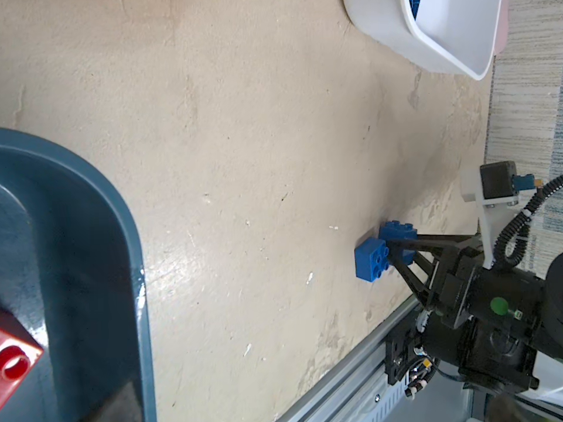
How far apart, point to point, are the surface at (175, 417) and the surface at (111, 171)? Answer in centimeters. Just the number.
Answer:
15.4
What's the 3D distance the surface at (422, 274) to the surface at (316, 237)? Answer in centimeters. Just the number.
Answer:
26.5
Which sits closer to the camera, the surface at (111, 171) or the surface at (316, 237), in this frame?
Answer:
surface at (111, 171)
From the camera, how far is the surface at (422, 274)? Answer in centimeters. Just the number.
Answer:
53.3
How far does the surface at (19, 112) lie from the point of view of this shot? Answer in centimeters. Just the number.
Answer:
17.5
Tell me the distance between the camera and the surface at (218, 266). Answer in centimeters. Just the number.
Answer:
26.4
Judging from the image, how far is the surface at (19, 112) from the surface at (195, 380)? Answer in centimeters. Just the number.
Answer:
18.0
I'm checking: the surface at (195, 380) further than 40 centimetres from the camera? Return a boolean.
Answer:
false
